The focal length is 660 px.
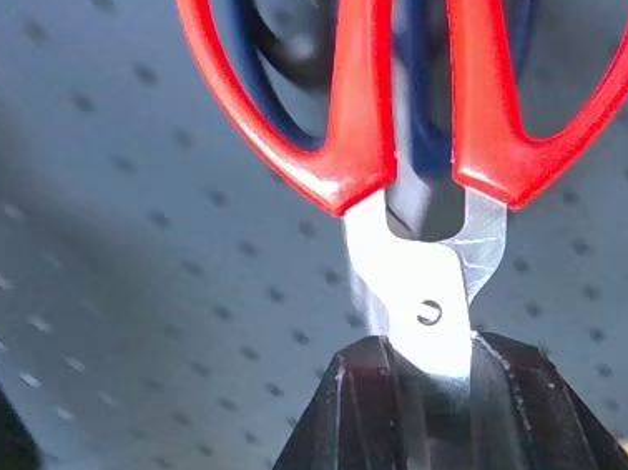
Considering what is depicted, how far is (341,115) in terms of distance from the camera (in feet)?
0.34

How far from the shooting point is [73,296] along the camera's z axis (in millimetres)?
277

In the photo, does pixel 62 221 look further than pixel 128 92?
Yes

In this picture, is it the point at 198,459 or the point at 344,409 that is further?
the point at 198,459

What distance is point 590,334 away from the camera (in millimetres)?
277

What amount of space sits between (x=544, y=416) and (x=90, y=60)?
0.20m

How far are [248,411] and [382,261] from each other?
23.1cm

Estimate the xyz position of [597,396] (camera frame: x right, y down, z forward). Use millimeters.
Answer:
(135, 77, 296)

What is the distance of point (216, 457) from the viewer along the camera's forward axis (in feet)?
1.09

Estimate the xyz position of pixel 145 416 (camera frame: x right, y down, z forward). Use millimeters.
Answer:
(-81, 88, 317)

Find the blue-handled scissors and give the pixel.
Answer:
[417, 97]

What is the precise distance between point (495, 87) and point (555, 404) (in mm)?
48

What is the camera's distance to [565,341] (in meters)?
0.28

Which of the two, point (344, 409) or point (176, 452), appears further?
point (176, 452)

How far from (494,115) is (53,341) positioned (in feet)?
0.81

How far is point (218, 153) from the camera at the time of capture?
23.9 centimetres

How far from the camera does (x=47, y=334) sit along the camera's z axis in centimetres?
29.0

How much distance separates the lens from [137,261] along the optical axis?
266 mm
